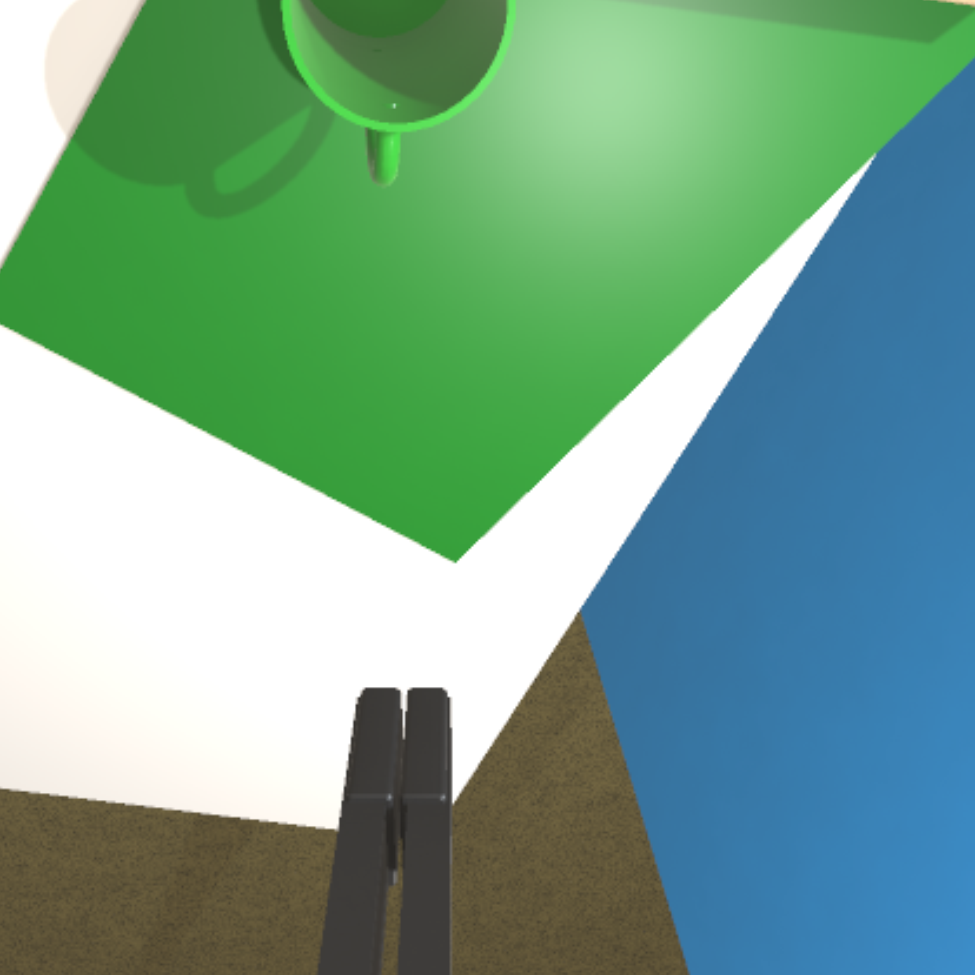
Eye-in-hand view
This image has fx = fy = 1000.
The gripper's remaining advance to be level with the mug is 324mm.
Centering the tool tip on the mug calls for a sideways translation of 18mm left.
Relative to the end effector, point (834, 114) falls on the right.
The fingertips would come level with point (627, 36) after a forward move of 366mm.
